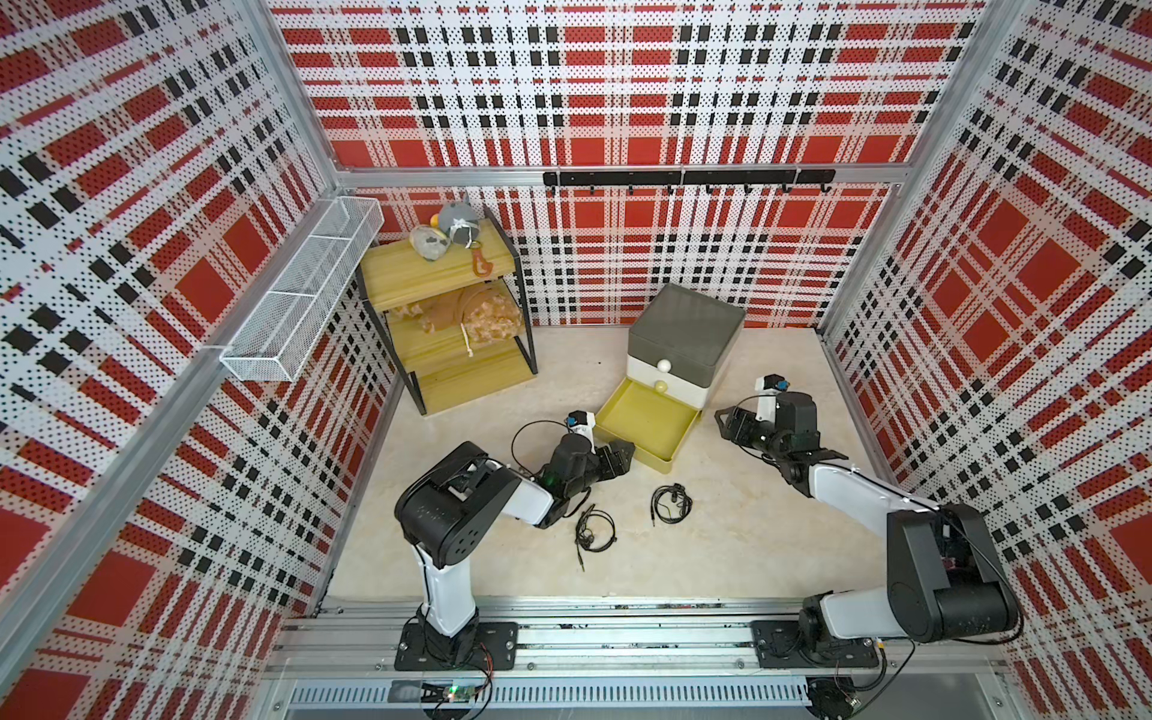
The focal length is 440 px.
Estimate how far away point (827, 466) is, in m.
0.63
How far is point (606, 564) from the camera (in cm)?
84.1
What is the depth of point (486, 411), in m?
1.07
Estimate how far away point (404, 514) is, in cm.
50.6
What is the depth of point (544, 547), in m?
0.86
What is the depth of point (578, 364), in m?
1.16
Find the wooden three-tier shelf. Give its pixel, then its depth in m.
(453, 332), 0.968 m
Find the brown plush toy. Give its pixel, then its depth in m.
(486, 313), 0.899 m
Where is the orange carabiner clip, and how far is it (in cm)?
(487, 269), 86.8 cm
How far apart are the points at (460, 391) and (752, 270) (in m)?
0.81
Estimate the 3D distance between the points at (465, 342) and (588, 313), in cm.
42.3
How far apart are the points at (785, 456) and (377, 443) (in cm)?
92.1
